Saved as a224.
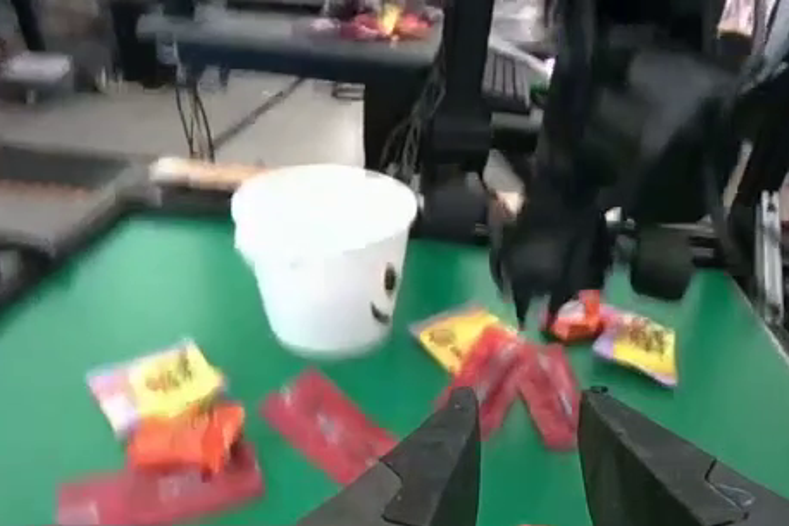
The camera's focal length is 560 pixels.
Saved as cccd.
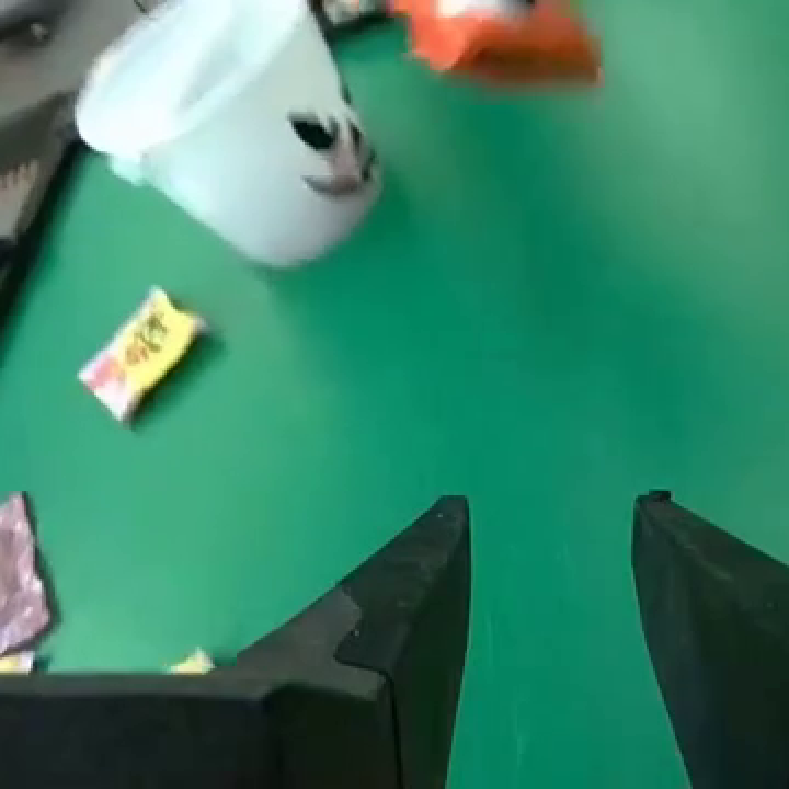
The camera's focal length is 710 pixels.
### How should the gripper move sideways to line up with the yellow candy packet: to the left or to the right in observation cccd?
left

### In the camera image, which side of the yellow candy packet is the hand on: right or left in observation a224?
left

